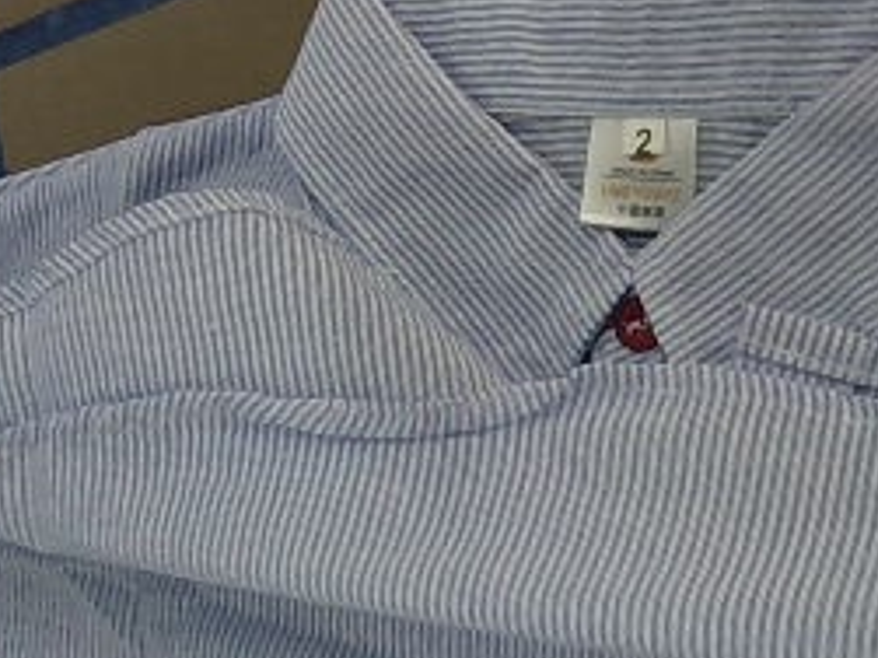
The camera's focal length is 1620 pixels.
Prompt: Let's figure out how wide the small white label is.
A: 2.3 centimeters
B: 4.7 centimeters
C: 1.2 centimeters
D: 9.6 centimeters
Response: A

Prompt: Find the depth of the small white label.
A: 7.2 centimeters
B: 34.3 centimeters
C: 12.1 centimeters
D: 20.4 centimeters
Response: B

